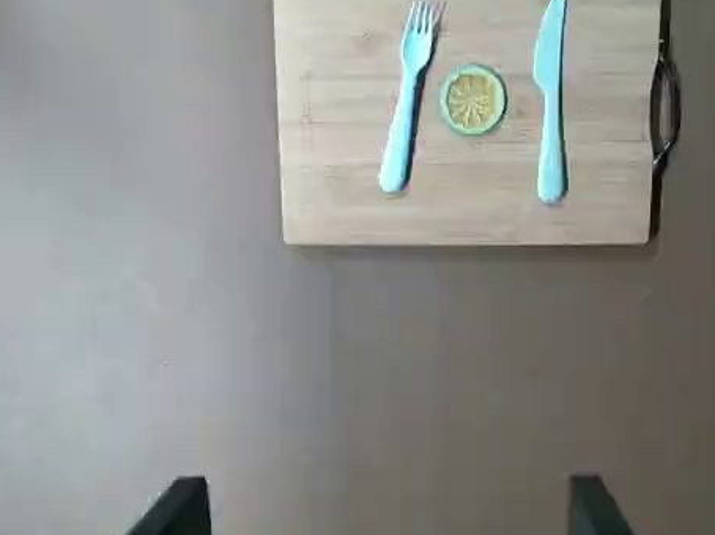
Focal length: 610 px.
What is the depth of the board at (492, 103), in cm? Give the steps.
Real size ≈ 35.6 cm
Edges: (277, 103), (679, 103)
Size in the image = 679 - 277 = 402 px
Depth = focal length × real size / size in the image = 610 × 35.6 / 402 = 54.0 cm
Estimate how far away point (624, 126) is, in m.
0.533
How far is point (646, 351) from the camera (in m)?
0.574
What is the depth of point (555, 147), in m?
0.536
